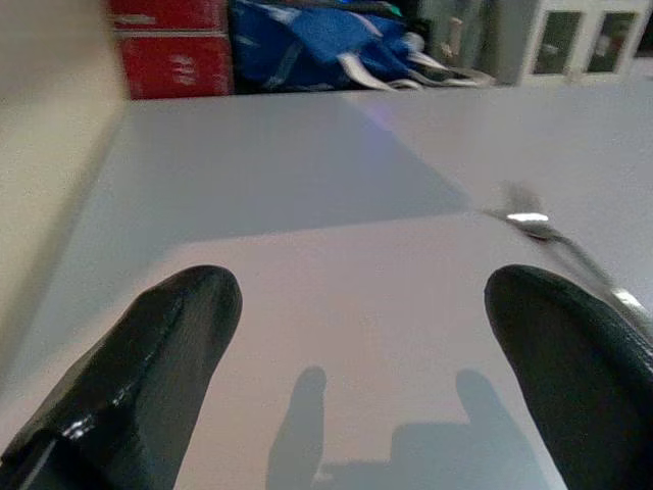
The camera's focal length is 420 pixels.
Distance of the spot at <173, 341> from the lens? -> 68 mm
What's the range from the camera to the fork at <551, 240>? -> 306 mm
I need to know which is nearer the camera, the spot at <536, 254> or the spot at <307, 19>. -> The spot at <536, 254>
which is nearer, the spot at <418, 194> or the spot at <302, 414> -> The spot at <302, 414>
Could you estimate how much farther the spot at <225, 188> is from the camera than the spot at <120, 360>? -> 311 mm
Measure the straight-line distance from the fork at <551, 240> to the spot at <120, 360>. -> 312 mm
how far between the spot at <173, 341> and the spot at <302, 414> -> 123 mm
